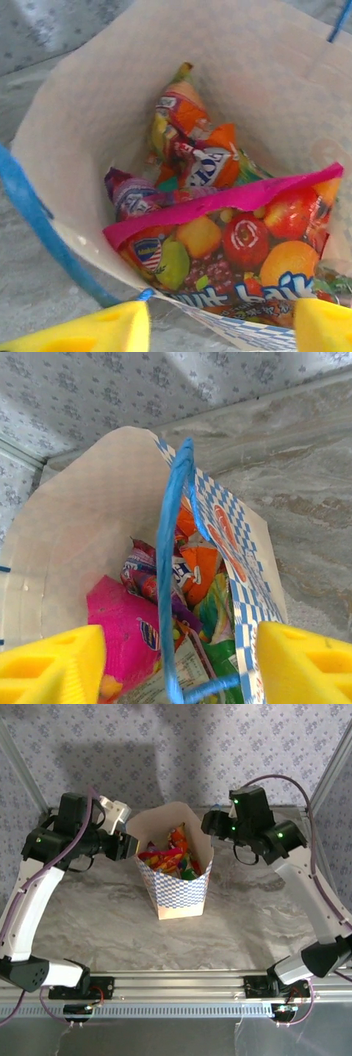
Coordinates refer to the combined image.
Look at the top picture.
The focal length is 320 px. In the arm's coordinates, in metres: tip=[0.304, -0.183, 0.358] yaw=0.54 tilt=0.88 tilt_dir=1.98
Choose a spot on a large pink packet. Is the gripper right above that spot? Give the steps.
Large pink packet: at (236, 245)
Spot straight below the gripper: (176, 335)
Gap right in the image ≈ 0.034 m
Gap up in the image ≈ 0.060 m
Image right, in the arm's axes = (cos(yaw), sin(yaw)) = (cos(0.54), sin(0.54)) = (0.858, 0.514)
Image up, in the arm's axes = (-sin(yaw), cos(yaw)) = (-0.514, 0.858)
Move = gap right × image right + gap up × image up = 0.034 × (0.858, 0.514) + 0.060 × (-0.514, 0.858) = (-0.002, 0.069) m
Target = tip + move = (0.304, -0.183) + (-0.002, 0.069) = (0.302, -0.114) m
Distance to move = √((-0.002)² + 0.069²) = 0.069 m
Lined up (within 0.02 m)? 0.069 ≥ 0.02, so no
